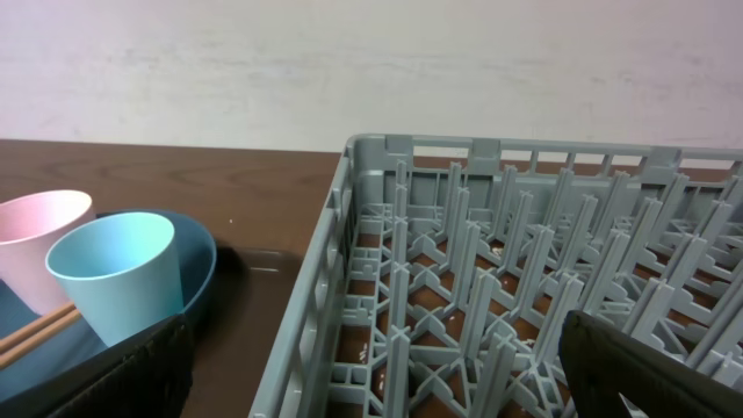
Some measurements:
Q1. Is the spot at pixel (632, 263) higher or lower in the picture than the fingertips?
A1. higher

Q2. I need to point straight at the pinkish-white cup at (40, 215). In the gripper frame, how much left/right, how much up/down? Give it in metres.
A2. 0.275 m left, then 0.064 m down

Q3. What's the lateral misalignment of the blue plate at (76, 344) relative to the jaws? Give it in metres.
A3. 0.225 m left

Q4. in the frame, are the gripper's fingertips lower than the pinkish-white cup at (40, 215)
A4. yes

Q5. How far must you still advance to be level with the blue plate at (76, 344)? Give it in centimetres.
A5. about 14.3 cm

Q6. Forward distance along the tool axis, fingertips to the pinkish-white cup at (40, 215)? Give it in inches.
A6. about 8.1 in

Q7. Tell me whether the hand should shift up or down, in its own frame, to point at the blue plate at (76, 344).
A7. down

